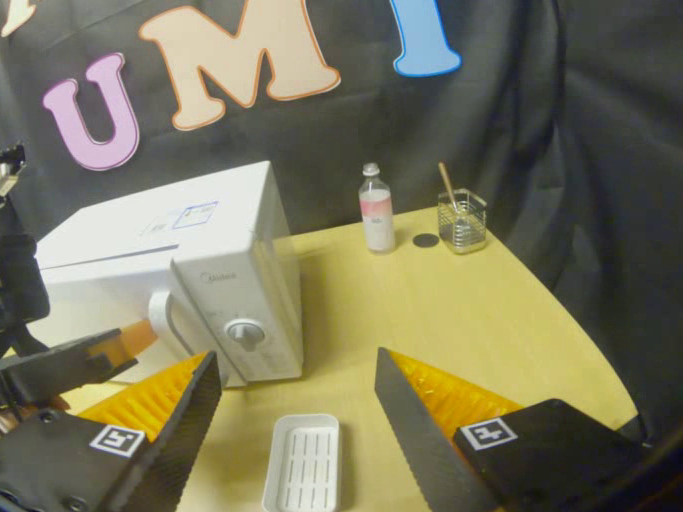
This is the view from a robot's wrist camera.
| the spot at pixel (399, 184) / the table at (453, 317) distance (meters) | 0.383 |
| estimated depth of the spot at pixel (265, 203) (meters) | 0.379 |
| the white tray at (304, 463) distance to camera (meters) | 0.279 |
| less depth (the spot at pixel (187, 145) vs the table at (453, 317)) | table at (453, 317) |
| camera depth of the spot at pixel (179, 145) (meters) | 0.595 |
